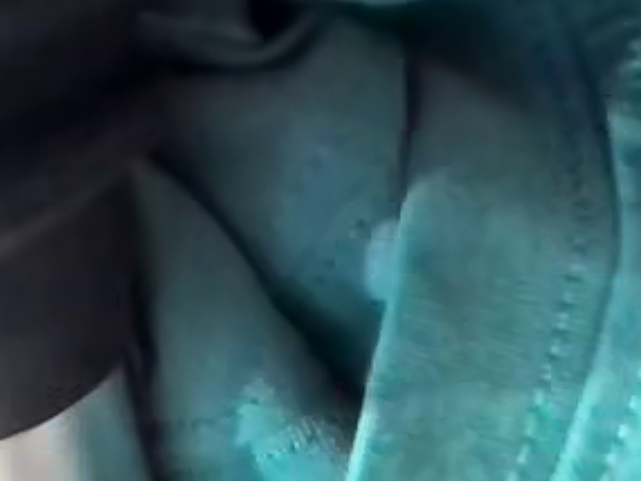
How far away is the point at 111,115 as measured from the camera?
6.9cm

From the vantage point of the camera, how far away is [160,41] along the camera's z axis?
7.6cm

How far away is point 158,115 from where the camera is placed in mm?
80

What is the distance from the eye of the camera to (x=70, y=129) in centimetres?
6.2

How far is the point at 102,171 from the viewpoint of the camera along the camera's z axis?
2.79 inches

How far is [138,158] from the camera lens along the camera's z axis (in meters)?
0.08

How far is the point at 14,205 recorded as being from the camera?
5.8 cm

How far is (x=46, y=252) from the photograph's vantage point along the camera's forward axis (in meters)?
0.06

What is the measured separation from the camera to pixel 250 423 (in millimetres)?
75
